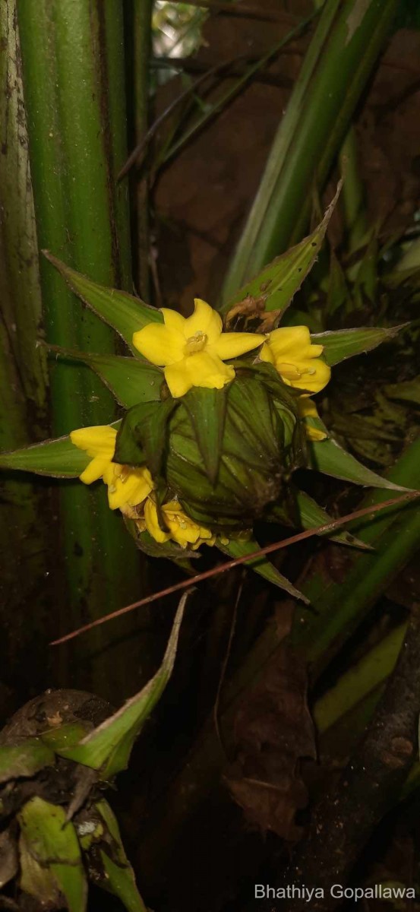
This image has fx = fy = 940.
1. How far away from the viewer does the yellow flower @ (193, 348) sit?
8.6 in.
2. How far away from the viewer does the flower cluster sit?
8.6 in.
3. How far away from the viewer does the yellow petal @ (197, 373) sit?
8.5 in.
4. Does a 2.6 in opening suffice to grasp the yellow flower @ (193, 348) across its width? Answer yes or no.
Yes.
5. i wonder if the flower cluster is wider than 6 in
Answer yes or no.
No.
